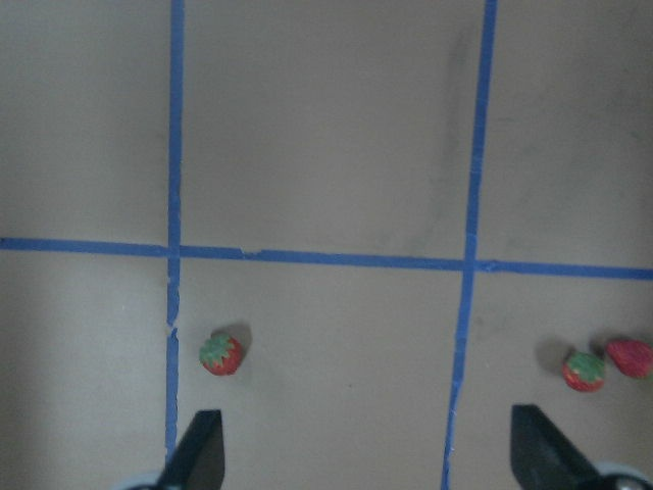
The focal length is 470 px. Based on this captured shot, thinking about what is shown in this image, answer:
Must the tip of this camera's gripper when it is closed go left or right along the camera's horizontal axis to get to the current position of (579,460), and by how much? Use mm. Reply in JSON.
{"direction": "right", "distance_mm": 47}

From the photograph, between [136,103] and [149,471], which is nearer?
[136,103]

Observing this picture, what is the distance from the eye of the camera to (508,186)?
0.384m

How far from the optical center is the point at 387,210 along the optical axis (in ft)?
1.259

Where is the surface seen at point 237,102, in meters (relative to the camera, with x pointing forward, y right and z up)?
(0.369, -0.071, 0.112)

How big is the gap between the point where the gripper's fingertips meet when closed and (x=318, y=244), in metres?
0.233

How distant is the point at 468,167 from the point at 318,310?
16.8cm

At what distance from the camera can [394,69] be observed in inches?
14.55

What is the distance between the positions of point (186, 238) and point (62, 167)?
110 millimetres

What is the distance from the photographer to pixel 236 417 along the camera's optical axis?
40.1 cm

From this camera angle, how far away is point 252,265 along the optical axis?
1.265 feet

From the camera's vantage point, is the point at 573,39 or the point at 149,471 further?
the point at 149,471

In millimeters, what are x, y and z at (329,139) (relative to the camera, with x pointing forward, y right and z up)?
(375, 1, 85)

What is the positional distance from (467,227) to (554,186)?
0.078 metres

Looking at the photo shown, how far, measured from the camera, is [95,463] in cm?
40.2

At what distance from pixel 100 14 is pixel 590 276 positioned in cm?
44.3

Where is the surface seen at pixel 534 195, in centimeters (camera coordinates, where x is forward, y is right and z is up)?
(38.6, 16.8, 4.2)

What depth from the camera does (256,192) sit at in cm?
37.8

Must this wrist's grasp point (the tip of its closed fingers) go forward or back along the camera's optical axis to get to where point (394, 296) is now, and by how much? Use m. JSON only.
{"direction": "forward", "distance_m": 0.233}

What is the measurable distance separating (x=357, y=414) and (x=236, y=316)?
13.3 cm

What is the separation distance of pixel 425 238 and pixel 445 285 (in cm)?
4.3

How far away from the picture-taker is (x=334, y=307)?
0.392 meters

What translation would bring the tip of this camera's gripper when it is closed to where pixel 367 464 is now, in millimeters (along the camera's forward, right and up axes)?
(250, 22, -131)

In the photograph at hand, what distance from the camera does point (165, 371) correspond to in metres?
0.394

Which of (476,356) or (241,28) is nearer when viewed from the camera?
(241,28)
